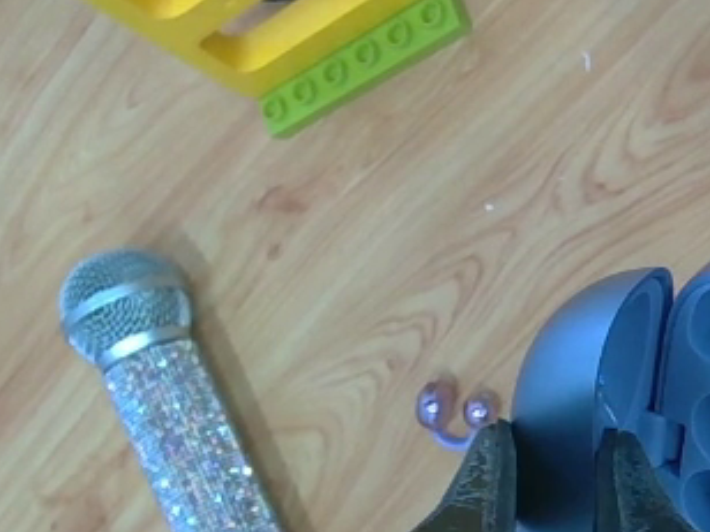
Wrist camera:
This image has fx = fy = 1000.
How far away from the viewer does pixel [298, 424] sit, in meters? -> 0.426 m.
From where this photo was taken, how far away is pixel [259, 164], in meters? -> 0.441 m.
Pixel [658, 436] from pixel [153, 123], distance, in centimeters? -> 36.9 cm.
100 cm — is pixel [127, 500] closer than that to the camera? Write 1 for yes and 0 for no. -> 1
